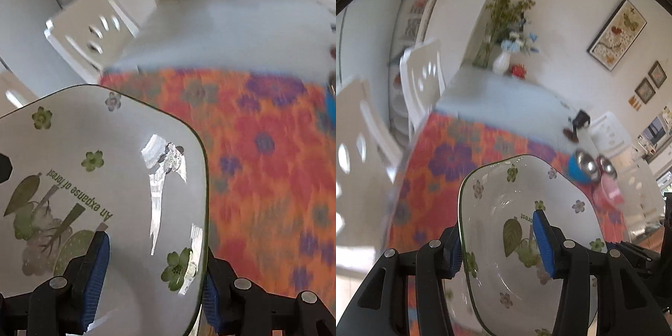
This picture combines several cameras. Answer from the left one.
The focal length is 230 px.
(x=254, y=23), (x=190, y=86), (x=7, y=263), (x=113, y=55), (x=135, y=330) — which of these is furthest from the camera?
(x=113, y=55)

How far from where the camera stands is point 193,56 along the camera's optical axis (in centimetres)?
45.7

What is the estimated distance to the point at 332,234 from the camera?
214 millimetres

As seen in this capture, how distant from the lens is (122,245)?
4.69 inches

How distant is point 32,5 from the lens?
735 millimetres

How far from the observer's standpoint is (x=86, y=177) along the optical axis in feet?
0.465

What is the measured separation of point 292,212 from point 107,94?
0.233 meters

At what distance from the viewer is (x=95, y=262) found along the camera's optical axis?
88mm

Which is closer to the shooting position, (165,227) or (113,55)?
(165,227)

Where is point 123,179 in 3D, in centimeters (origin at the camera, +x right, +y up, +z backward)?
(-2.7, -0.7, -13.7)

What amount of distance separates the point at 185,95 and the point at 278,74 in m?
0.187

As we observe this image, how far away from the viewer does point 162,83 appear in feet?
1.349

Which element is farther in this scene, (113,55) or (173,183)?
(113,55)

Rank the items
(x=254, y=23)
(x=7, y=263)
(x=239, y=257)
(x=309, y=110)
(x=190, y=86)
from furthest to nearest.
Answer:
1. (x=254, y=23)
2. (x=190, y=86)
3. (x=309, y=110)
4. (x=239, y=257)
5. (x=7, y=263)

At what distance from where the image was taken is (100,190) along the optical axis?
137 millimetres

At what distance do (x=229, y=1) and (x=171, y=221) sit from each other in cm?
83.5

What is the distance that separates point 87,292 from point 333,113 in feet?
1.144

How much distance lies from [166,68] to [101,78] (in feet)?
0.478

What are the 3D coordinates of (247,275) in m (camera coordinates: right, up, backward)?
(0.087, -0.112, -0.216)

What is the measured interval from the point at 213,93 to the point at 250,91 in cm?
6.4

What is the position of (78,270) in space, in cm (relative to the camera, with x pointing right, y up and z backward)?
(-3.5, -4.1, -8.1)

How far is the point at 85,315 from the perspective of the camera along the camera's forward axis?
63mm

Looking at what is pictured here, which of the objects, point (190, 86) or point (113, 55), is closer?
point (190, 86)
